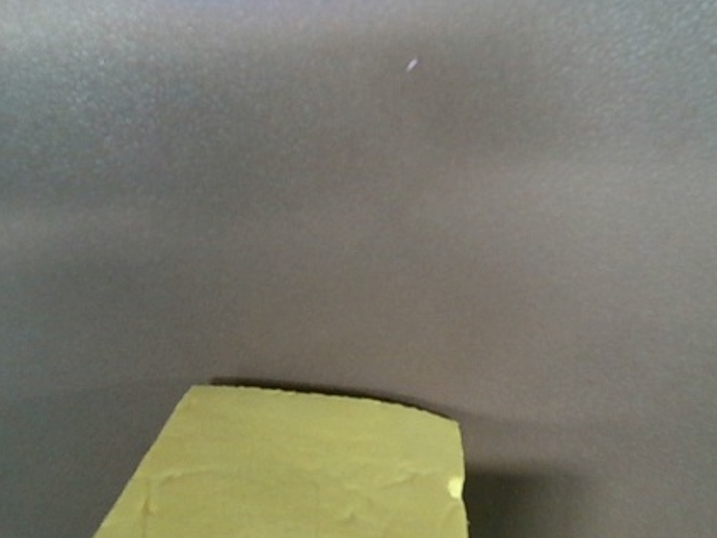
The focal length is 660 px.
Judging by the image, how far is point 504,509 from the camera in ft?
0.488

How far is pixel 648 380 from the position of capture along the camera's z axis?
0.135 metres

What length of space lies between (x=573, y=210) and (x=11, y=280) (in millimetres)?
123

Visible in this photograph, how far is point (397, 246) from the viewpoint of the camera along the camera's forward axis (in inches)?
5.24

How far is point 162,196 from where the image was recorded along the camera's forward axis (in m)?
0.137

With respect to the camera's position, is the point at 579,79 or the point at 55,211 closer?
the point at 579,79

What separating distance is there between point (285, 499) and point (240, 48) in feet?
0.275

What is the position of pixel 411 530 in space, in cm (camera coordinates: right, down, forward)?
(0.9, 4.4, 11.1)

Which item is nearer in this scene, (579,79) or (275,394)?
(579,79)

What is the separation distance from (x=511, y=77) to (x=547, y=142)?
0.045 ft

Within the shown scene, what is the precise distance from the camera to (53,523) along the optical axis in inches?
6.63

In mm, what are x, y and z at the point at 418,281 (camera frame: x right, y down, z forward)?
(12, 3, 135)

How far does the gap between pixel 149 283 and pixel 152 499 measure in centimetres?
4.9

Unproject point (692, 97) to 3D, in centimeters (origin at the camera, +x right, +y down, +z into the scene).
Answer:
(5.9, -3.0, 11.7)

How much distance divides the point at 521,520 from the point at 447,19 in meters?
0.108

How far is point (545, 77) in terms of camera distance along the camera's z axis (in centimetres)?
11.9

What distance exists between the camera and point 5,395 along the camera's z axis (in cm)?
15.8

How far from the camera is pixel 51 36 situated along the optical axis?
5.10 inches

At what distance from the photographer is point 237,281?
0.140 meters

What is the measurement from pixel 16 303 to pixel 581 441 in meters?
0.130
